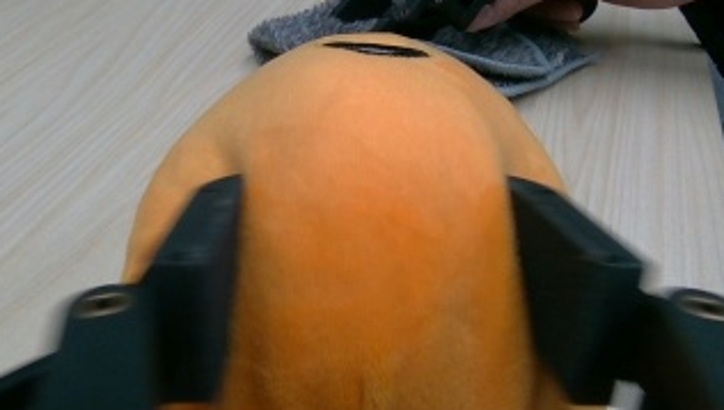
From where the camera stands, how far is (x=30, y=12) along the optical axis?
35.8cm

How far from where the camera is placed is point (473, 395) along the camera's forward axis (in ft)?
0.29

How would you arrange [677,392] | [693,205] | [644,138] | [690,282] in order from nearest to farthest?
[677,392] → [690,282] → [693,205] → [644,138]

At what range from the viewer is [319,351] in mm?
85

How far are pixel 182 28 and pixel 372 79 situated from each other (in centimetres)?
29.3

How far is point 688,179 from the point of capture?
241 mm

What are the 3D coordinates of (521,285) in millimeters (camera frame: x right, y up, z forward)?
(29, -14, 93)

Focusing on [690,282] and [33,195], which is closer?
[690,282]

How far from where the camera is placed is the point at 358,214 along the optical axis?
0.282 feet

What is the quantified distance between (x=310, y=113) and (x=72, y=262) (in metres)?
0.17

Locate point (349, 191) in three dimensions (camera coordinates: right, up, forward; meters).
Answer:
(-0.002, 0.002, 0.086)

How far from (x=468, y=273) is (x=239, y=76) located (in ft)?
0.80

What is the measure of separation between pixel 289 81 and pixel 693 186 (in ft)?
0.72

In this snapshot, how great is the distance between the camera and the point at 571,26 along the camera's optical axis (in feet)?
0.98

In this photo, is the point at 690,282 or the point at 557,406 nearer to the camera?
the point at 557,406

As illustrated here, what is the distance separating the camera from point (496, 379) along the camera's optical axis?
0.09m

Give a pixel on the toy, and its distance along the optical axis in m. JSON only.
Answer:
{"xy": [370, 248], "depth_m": 0.086}

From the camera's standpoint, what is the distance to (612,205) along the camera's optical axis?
0.755 feet
